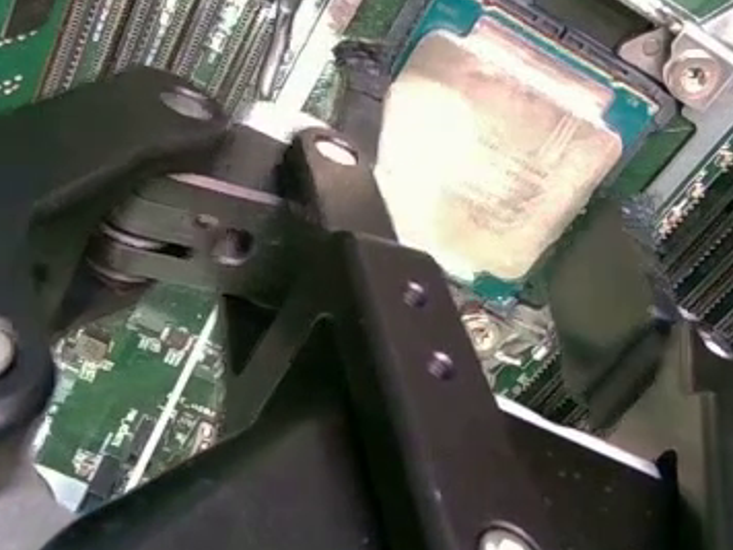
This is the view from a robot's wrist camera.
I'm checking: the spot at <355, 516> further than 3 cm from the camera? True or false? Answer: True
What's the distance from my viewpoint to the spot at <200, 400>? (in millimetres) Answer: That's 206 mm.
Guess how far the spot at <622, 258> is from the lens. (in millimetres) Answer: About 135 mm from the camera.
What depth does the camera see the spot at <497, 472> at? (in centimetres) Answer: Depth: 7 cm.
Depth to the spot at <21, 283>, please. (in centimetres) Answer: Depth: 7 cm.
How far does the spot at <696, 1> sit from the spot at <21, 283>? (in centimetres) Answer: Approximately 12 cm.
